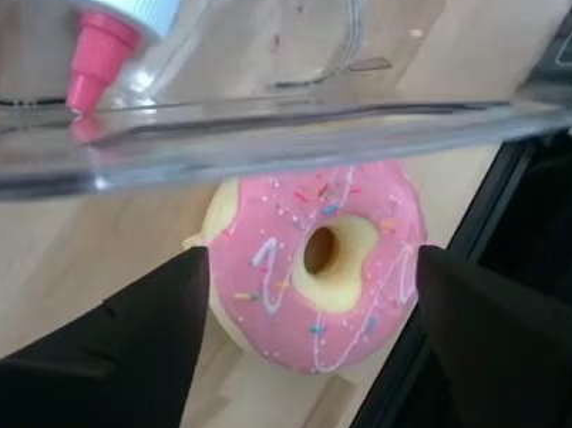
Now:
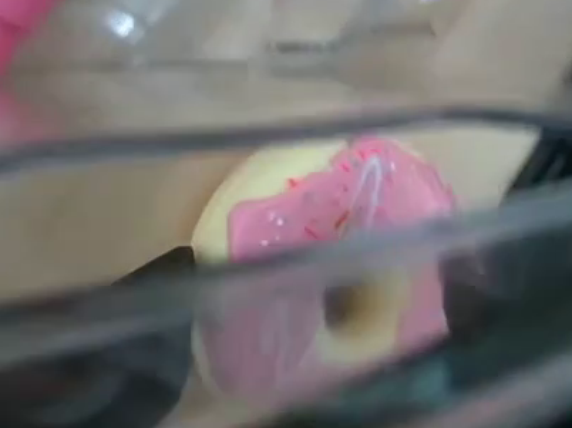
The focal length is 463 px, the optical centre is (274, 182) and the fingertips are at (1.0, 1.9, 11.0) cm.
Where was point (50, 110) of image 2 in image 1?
[128, 133]
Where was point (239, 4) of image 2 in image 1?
[246, 58]
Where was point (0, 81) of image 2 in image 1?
[93, 117]
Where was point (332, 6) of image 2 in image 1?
[314, 53]
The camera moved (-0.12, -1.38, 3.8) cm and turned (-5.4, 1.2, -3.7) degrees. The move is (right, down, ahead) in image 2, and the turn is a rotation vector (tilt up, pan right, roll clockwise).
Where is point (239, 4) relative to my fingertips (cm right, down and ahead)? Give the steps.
Same point in image 1: (246, 58)
Lens distortion: small
With the camera's turn undone = (246, 58) rotated by (5.4, -1.2, 3.7) degrees = (245, 8)
Shift in x = 245 - 239 = 6 px, too small to triangulate
Depth ≈ 11.5 cm
Right of the camera = (x - centre x) × depth / focal length = (239 - 274) × 11.5 / 463 = -0.9 cm
Down from the camera = (y - centre y) × depth / focal length = (4 - 182) × 11.5 / 463 = -4.4 cm
From the fingertips = (right, down, depth) - fingertips = (-0.9, -4.4, 11.5) - (1.0, 1.9, 11.0) = (-1.9, -6.3, 0.5) cm
Between the fingers? no
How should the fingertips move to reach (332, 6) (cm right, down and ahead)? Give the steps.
Same point in image 1: (314, 53)
Lens distortion: small
With the camera's turn undone = (314, 53) rotated by (5.4, -1.2, 3.7) degrees = (315, 8)
Shift in x = 315 - 332 = -17 px
Pixels from centre = 315 - 274 = 41 px
Depth = (focal length × move right - pixels from centre × move ahead) / shift = (463 × (-0.12) - 41 × 3.8) / (-17) = (-55.56 - 155.8) / (-17) = -211.36 / (-17) = 12.4 cm
Right of the camera = (x - centre x) × depth / focal length = (332 - 274) × 12.4 / 463 = 1.6 cm
Down from the camera = (y - centre y) × depth / focal length = (6 - 182) × 12.4 / 463 = -4.7 cm
From the fingertips = (right, down, depth) - fingertips = (1.6, -4.7, 12.4) - (1.0, 1.9, 11.0) = (0.6, -6.6, 1.4) cm
Between the fingers? no
